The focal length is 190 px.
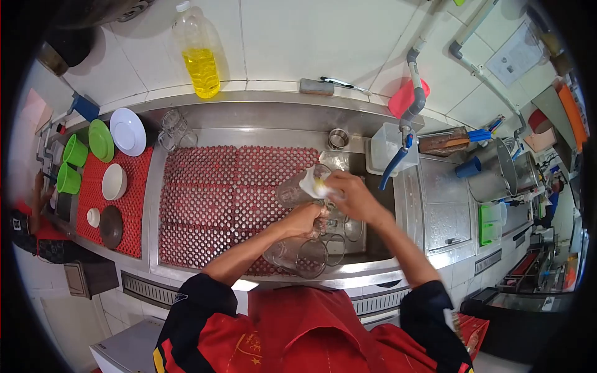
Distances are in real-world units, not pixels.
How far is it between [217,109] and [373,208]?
554mm

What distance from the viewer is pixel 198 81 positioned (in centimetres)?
42.2

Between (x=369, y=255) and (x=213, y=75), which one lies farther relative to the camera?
(x=369, y=255)

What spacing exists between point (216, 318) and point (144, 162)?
0.679m

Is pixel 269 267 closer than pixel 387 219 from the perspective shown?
No

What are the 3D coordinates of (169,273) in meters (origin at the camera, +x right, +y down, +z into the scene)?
(-0.449, 0.301, 0.491)

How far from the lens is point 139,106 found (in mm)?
457

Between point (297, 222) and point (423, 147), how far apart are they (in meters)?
0.644

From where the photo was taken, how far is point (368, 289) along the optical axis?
50.46 inches

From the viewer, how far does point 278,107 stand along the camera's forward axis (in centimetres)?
55.3

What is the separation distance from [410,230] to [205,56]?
0.866 m

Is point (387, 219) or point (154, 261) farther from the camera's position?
point (154, 261)

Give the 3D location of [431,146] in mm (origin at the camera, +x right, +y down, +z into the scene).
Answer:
(563, -168, 674)

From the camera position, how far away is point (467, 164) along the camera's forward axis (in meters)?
0.635

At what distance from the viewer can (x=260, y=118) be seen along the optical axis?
1.975 ft

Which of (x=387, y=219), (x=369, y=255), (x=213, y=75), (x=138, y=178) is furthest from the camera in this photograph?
(x=369, y=255)

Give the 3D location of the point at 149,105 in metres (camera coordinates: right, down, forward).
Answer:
(-0.527, -0.281, 0.466)

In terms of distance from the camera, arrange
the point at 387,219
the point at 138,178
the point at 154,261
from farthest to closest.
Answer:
the point at 138,178
the point at 154,261
the point at 387,219

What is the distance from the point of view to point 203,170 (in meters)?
0.602

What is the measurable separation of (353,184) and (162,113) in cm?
63.5

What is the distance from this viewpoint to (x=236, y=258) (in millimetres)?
365

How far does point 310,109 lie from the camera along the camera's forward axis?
0.558 m

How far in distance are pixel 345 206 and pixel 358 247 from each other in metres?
0.556
